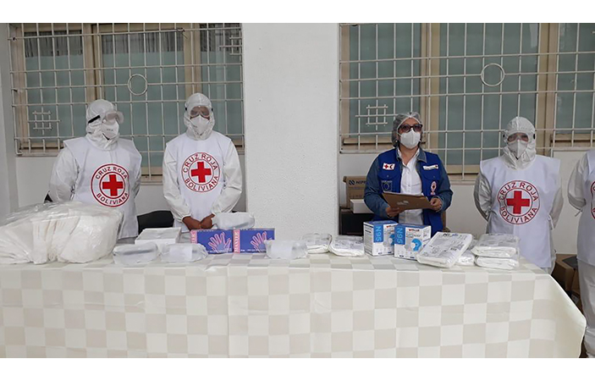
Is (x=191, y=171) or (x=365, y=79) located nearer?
(x=191, y=171)

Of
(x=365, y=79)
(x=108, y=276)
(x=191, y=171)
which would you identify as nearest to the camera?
(x=108, y=276)

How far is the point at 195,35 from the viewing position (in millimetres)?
3668

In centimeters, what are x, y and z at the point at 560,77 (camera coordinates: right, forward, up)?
(204, 347, 87)

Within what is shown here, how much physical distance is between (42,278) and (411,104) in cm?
291

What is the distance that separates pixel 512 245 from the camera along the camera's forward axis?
147 centimetres

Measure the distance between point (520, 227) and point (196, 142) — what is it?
1.70m

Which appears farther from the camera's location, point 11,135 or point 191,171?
point 11,135

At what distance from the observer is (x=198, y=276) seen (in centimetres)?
144

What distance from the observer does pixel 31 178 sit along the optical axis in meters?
3.88

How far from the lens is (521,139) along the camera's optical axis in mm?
2186

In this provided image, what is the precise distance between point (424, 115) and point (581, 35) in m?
1.30

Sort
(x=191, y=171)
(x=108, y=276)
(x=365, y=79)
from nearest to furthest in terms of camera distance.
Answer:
1. (x=108, y=276)
2. (x=191, y=171)
3. (x=365, y=79)

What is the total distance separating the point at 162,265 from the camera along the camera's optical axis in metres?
1.47

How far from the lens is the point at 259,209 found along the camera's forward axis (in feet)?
8.02

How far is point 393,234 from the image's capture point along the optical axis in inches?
61.7

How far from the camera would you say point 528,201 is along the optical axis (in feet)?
7.14

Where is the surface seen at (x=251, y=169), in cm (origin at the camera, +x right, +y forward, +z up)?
(-25, 242, 11)

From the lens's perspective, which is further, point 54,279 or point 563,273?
point 563,273

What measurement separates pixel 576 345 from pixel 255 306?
98cm

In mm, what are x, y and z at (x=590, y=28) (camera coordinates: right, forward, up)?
(2232, 3418, 1236)

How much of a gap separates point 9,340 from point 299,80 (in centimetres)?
169

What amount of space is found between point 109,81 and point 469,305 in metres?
3.47
